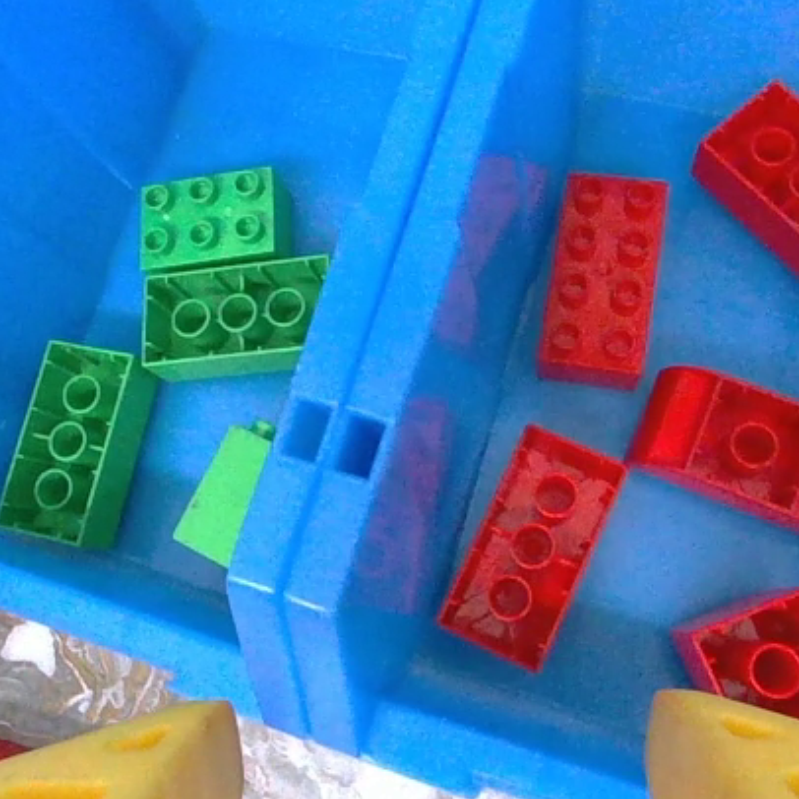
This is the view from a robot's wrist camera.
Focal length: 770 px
If a tape measure were stretched from the green lego at (229, 215) to the green brick at (89, 410), which way would it unroll in the image, right or left?
Answer: left
From the camera's viewpoint, on which side of the green lego at (229, 215) is the green brick at (89, 410) located: left or right?
Answer: left
After mirroring the image top-to-bottom, is the blue bin at (597, 67) on the right or left side?
Answer: right
